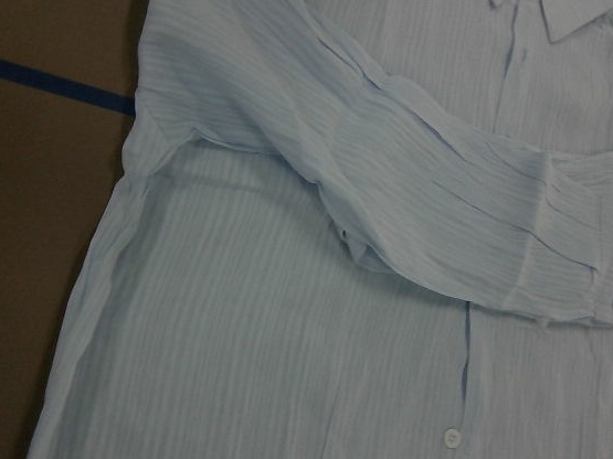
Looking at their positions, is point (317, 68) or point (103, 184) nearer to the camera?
point (103, 184)

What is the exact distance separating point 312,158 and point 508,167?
0.17 metres

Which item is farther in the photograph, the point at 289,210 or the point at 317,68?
the point at 317,68

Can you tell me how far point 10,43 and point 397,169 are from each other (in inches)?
9.30

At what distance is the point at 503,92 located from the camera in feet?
1.31

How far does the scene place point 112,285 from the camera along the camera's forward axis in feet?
0.88

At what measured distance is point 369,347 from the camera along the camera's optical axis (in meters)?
0.33

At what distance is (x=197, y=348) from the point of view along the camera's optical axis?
281 mm

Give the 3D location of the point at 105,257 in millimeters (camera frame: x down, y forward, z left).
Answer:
(14, 257, 101)

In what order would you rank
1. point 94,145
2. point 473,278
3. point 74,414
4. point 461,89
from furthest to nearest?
point 461,89 → point 473,278 → point 94,145 → point 74,414

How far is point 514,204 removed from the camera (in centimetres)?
38.7

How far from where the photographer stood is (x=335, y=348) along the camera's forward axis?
315 mm

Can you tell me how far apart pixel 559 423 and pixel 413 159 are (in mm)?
224

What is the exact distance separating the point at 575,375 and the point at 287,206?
0.26 meters

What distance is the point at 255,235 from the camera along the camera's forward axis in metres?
0.30

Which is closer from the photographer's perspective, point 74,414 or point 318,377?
point 74,414

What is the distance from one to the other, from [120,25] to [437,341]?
277 millimetres

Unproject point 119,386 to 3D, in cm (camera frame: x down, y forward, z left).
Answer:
(8.1, 26.2, 9.6)

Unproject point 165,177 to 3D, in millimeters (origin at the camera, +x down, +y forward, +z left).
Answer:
(-29, 286, 79)

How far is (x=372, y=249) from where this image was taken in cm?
33.1

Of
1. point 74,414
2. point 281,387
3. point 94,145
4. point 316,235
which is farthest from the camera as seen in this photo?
point 316,235

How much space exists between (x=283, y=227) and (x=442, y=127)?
145 mm

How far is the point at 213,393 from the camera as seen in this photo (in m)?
0.28
